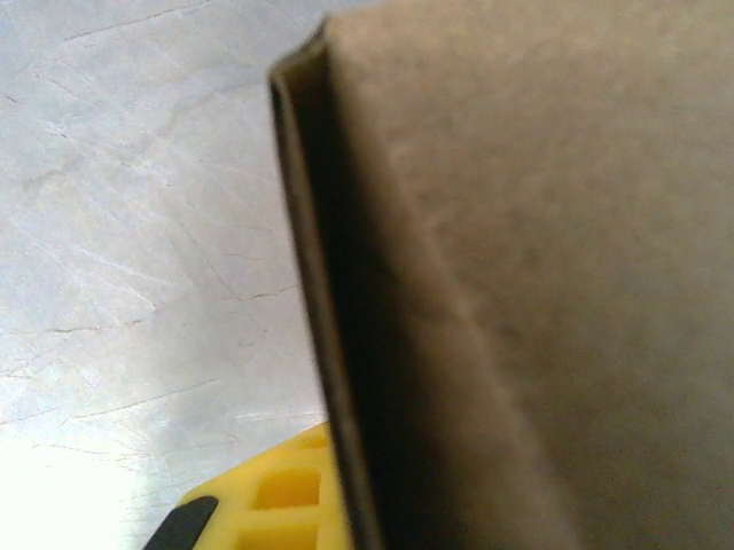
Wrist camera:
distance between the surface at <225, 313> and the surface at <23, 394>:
12.1 cm.
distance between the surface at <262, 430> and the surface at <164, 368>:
7.2 cm.
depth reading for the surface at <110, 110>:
23.6 cm.
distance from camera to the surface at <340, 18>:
25.2 cm.
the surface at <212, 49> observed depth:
24.1 cm.
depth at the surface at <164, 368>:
26.7 cm.
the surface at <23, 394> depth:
25.3 cm.
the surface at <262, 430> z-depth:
28.7 cm.
